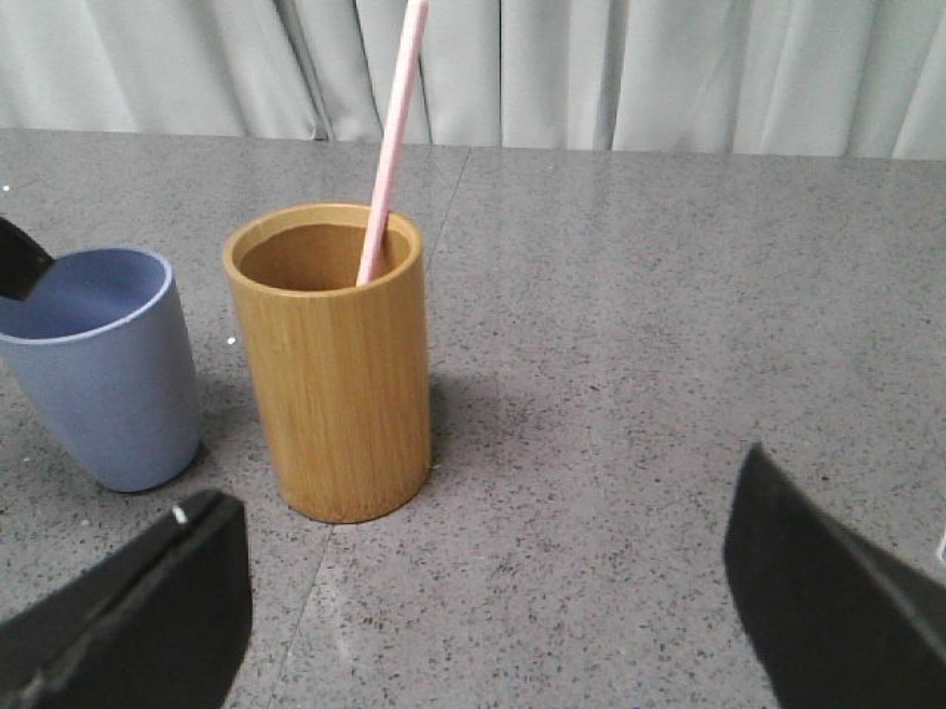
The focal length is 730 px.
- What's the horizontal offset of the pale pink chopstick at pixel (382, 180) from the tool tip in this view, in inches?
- left by 1.6 in
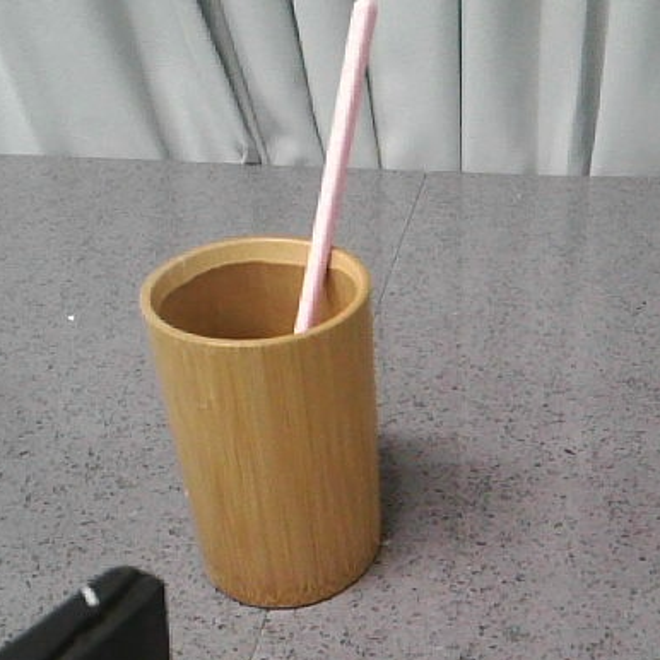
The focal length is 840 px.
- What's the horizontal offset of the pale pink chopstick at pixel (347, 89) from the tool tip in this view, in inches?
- left by 1.2 in
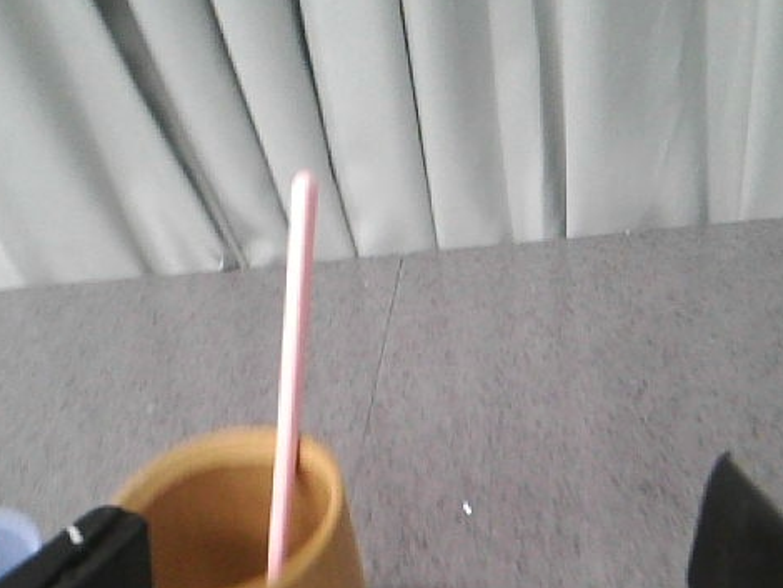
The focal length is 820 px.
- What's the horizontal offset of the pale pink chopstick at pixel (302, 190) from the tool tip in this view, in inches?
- left by 1.4 in
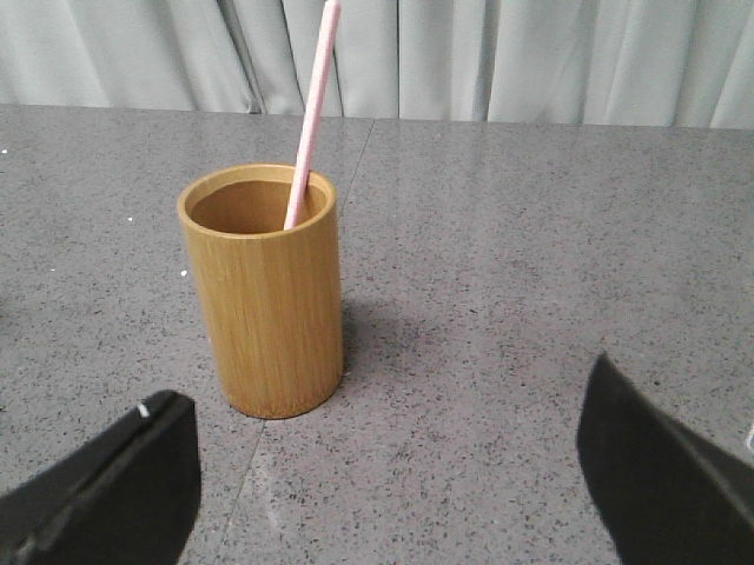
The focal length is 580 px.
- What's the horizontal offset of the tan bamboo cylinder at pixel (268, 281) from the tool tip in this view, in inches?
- left by 2.2 in
